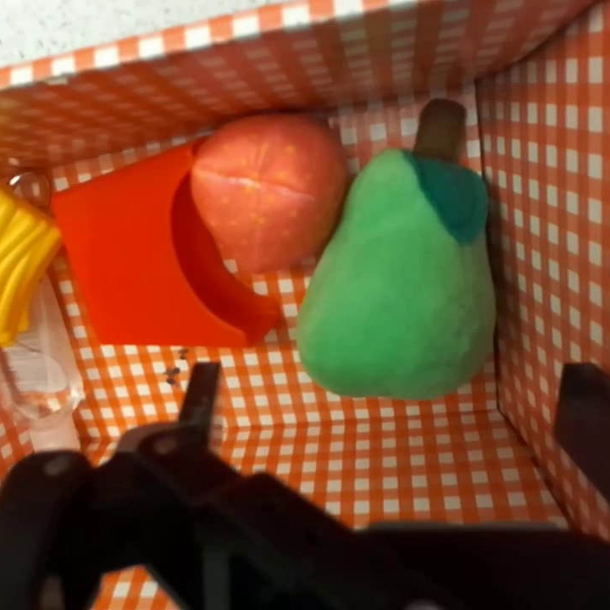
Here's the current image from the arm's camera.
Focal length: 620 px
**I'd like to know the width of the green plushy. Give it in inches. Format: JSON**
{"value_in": 2.0}

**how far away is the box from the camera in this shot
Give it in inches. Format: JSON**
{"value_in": 6.3}

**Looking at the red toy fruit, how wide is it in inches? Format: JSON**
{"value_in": 2.0}

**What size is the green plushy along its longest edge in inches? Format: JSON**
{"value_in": 3.0}

